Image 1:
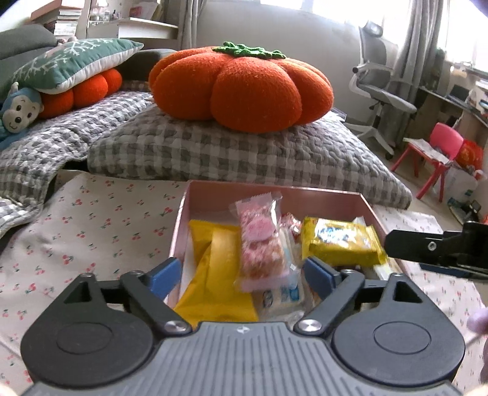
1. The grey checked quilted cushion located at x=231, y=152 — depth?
35.0 cm
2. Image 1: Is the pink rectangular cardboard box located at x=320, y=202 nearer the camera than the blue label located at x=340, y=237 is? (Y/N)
N
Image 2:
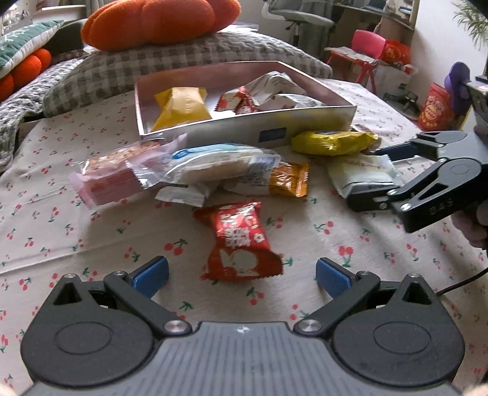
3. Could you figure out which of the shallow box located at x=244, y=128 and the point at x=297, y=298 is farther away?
the shallow box located at x=244, y=128
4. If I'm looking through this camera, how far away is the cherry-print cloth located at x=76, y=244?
15.3 cm
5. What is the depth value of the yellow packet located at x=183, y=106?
21.4 cm
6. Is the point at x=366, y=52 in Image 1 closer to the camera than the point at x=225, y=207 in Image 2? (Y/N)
N
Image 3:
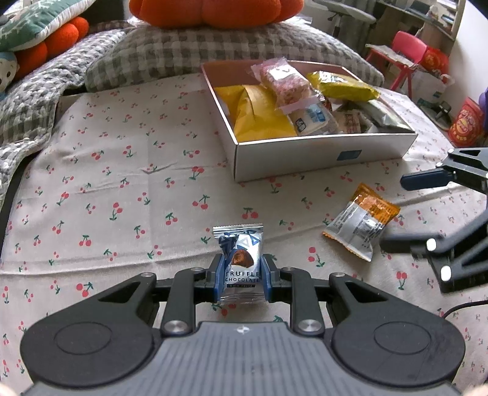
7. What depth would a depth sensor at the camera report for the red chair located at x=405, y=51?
102.0 cm
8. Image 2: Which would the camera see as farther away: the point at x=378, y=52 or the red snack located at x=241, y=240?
the point at x=378, y=52
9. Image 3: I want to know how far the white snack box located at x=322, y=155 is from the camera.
20.7 cm
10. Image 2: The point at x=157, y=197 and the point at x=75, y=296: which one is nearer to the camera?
the point at x=75, y=296
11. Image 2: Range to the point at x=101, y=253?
15.1 cm
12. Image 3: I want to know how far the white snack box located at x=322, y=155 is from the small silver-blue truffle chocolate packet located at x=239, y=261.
13.3 cm
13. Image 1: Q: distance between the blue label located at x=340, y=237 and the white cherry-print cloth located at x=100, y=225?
29.2 cm
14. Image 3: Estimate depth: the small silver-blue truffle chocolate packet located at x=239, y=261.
14.5 cm
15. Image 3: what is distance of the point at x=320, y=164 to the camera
22.0 cm
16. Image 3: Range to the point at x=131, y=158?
22.3 cm
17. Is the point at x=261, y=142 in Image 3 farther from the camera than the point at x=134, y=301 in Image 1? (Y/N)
Y
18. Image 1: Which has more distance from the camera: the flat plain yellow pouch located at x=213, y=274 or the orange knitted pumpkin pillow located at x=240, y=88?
the orange knitted pumpkin pillow
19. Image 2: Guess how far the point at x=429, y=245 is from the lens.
16.4 cm
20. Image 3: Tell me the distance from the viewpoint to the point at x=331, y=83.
22.4 cm
